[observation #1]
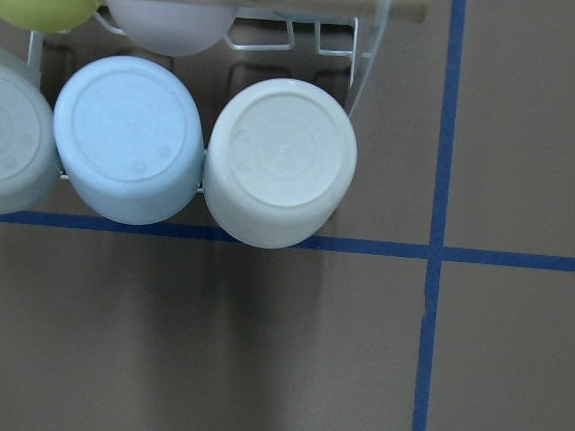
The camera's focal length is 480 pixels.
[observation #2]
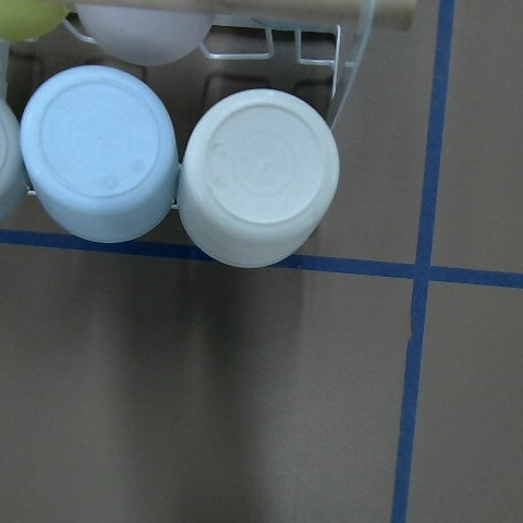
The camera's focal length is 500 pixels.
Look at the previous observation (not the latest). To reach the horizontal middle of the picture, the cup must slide right.
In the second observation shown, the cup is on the left.
